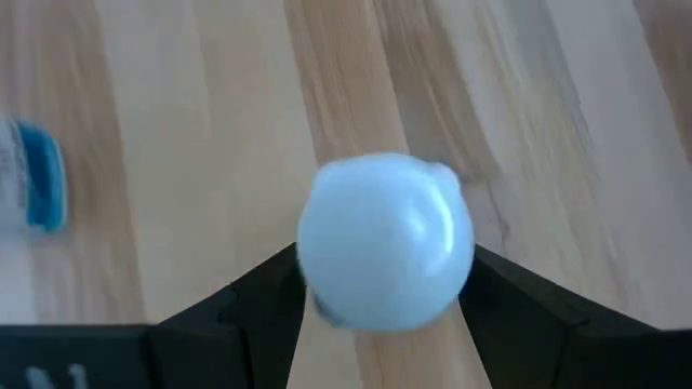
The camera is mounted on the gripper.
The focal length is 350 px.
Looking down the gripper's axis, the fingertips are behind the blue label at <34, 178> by 3.6 centimetres.
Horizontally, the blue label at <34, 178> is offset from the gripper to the left.
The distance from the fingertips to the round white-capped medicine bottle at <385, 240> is 3.6 centimetres.
